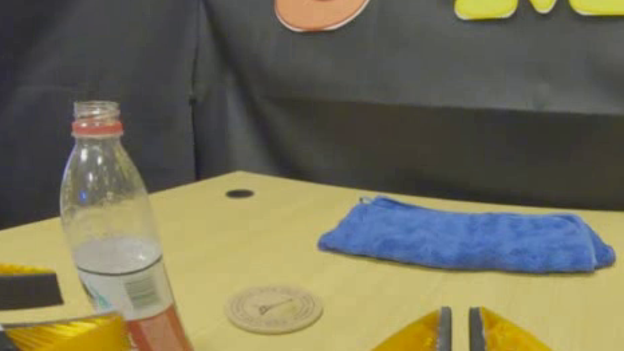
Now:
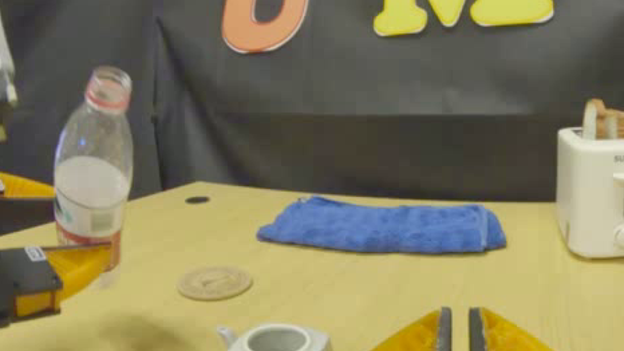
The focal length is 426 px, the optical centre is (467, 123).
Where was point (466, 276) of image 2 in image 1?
[577, 299]
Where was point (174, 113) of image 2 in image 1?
[215, 95]
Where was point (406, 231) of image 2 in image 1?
[501, 244]
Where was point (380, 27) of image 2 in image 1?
[463, 9]
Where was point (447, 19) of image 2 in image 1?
[542, 5]
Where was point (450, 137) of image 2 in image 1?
[540, 136]
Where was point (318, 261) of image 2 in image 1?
[401, 280]
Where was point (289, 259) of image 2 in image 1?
[364, 276]
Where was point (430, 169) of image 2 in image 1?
[513, 171]
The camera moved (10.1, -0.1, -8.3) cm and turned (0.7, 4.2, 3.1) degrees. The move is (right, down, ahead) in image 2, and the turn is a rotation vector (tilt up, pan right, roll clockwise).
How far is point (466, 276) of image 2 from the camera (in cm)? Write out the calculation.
Match in image 1: (577, 299)
Lens distortion: too large to triangulate
Estimated depth ≈ 47.0 cm
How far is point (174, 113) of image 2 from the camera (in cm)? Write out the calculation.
Match in image 1: (215, 95)
Lens distortion: too large to triangulate
Estimated depth ≈ 100.7 cm
